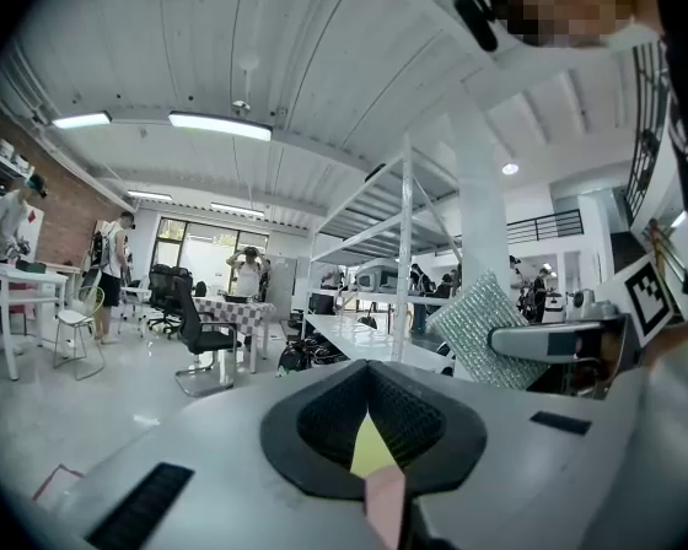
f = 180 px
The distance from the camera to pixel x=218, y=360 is 211 cm.
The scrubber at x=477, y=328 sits 16 cm from the camera.
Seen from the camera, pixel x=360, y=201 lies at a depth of 169 cm.
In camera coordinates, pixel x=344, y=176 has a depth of 295 cm.
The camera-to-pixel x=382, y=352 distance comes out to 126 cm.
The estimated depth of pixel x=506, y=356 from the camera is 13 cm.
